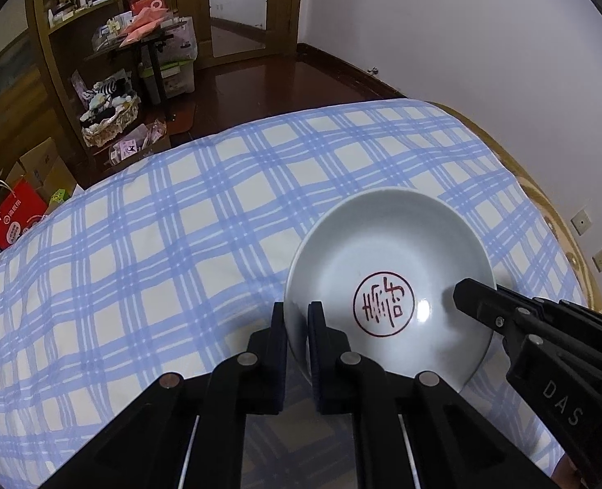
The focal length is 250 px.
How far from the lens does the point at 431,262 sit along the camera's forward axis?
14.2 cm

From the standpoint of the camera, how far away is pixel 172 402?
0.05m

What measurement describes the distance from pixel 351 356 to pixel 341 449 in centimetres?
8.4

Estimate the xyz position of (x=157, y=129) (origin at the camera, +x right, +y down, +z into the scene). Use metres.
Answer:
(-0.528, -0.424, 0.753)

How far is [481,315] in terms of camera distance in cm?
10.2

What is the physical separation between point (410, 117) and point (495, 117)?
91.4 centimetres

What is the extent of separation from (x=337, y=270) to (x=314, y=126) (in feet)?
0.56

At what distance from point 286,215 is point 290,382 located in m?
0.12

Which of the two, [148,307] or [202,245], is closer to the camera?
[148,307]

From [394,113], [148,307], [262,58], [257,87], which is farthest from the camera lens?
[262,58]

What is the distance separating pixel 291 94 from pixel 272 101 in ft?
0.44

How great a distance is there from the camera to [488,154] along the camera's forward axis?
0.887ft

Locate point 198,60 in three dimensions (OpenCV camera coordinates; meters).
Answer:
(-0.670, -1.213, 1.234)

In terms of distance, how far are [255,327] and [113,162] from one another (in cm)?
92.0

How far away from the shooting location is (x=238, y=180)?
207 millimetres

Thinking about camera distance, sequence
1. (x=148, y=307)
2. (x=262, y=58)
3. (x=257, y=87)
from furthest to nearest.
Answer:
(x=262, y=58), (x=257, y=87), (x=148, y=307)

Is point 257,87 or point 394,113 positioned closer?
point 394,113

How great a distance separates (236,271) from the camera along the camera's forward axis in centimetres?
17.0

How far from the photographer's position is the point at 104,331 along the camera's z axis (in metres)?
0.14

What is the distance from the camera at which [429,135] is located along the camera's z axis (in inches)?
10.38

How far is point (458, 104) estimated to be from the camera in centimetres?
87.0

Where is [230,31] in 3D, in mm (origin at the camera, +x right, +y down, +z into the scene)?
(-476, -1459, 1224)

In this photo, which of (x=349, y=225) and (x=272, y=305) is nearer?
(x=349, y=225)
